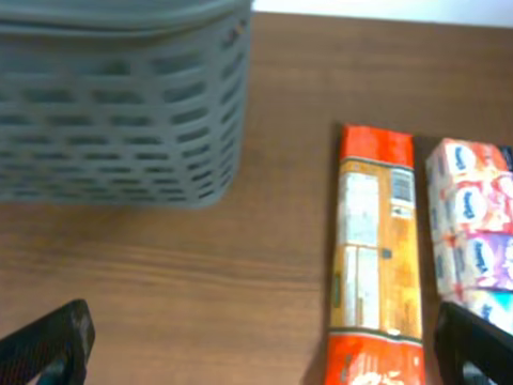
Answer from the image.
What lateral and vertical jog brings the TCP onto the line toward the orange pack at pixel (375,327)? [cm]

Right 9.7 cm; down 16.4 cm.

Tool tip moves 7 cm along its heading. Still short of the orange pack at pixel (375,327) afterwards? (yes/no)

Yes.

